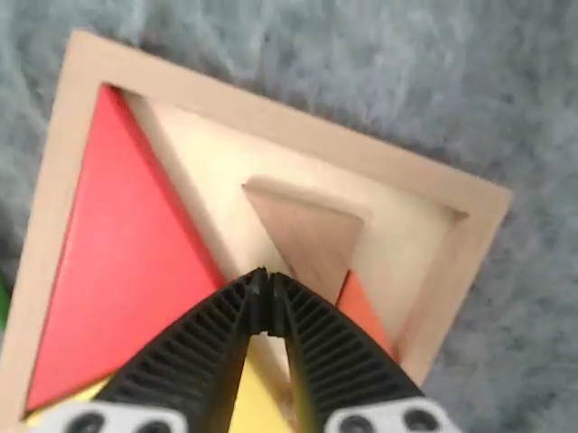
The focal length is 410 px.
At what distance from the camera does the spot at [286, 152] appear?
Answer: Approx. 115 millimeters.
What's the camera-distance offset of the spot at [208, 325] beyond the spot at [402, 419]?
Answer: Approx. 26 millimeters.
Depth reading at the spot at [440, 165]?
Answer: Approx. 112 millimeters.
